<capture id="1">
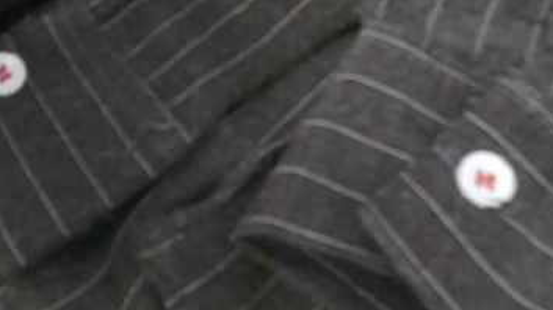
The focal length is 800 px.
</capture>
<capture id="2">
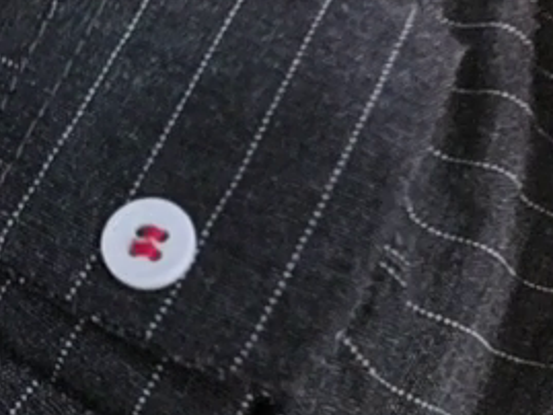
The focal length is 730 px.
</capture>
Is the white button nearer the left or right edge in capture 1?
right

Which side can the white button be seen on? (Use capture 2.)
left

